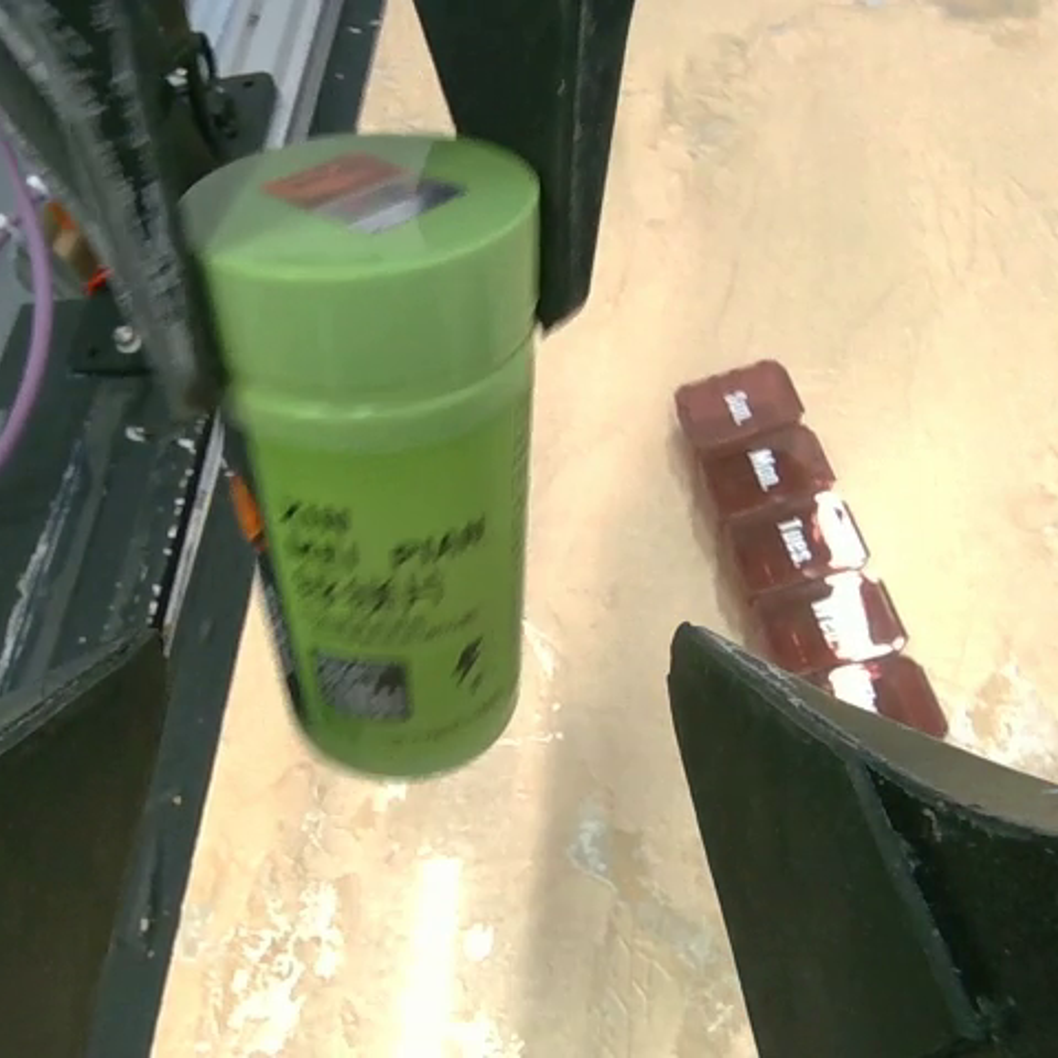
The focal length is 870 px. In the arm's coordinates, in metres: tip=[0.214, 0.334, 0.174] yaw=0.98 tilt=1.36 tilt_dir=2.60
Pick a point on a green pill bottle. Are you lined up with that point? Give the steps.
Green pill bottle: at (369, 263)
Where the gripper would land if it went straight down: (414, 646)
Gap right in the picture ≈ 0.012 m (measured in the arm's xy plane; from this camera angle, the point appears left of the landing spot)
Gap up in the picture ≈ 0.020 m
Picture right, in the arm's axes = (cos(yaw), sin(yaw)) = (cos(0.98), sin(0.98)) = (0.557, 0.830)
Picture up, in the arm's axes = (-sin(yaw), cos(yaw)) = (-0.830, 0.557)
Move = gap right × picture right + gap up × picture up = 0.012 × (0.557, 0.830) + 0.020 × (-0.830, 0.557) = (-0.010, 0.021) m
Target = tip + move = (0.214, 0.334) + (-0.010, 0.021) = (0.204, 0.355) m
Length of the move = √((-0.010)² + 0.021²) = 0.023 m
Lined up (within 0.02 m)? 0.023 ≥ 0.02, so no
